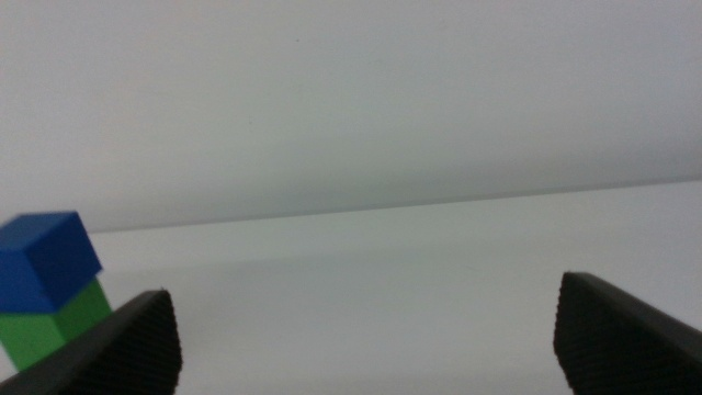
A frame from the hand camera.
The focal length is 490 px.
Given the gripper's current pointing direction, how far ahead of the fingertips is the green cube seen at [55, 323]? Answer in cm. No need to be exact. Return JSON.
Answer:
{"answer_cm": 18}
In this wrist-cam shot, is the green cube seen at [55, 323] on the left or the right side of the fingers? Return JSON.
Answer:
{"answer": "left"}
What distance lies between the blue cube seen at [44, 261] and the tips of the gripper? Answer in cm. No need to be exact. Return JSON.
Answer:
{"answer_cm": 28}
